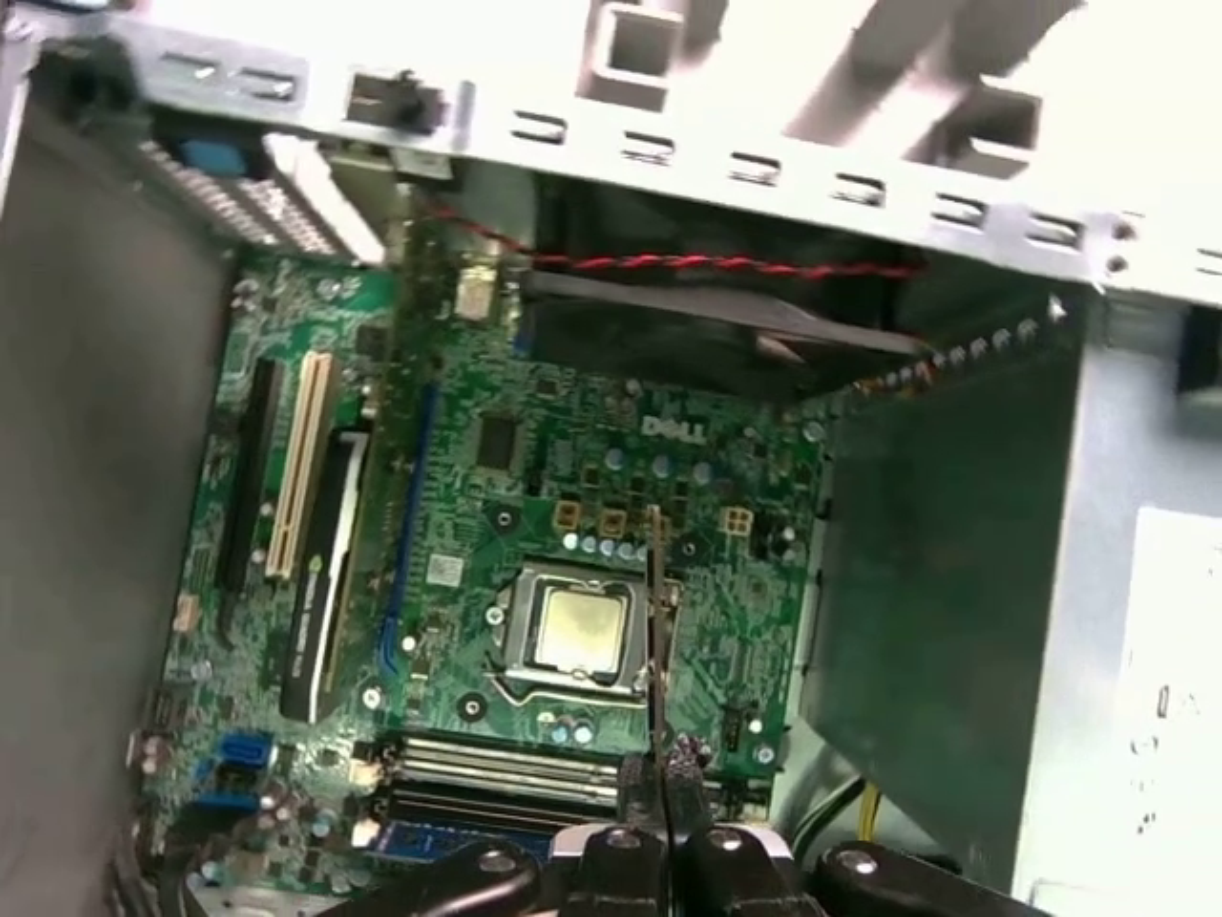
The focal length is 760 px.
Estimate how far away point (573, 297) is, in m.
0.165
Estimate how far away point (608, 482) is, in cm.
30.6
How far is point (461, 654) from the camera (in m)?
0.299
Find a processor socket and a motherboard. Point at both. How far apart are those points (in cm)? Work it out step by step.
Processor socket: pixel (579, 619), depth: about 29.7 cm
Motherboard: pixel (409, 639), depth: about 28.8 cm
Offset across the image: about 6.5 cm
Depth offset = 29.7 - 28.8 = 0.9 cm
Straight-line distance = sqrt(offset across the image^2 + depth offset^2) = sqrt(6.5^2 + 0.9^2) = 6.6 cm
